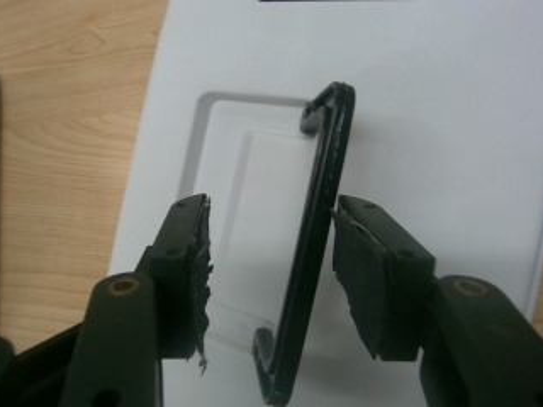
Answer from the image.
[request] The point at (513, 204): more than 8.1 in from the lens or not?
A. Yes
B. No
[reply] B.
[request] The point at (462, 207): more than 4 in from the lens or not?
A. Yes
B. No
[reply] A.
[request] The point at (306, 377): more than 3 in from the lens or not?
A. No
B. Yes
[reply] B.
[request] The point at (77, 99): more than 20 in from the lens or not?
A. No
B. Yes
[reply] A.
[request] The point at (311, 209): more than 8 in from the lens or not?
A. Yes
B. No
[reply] B.
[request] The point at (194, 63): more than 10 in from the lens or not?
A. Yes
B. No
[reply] B.
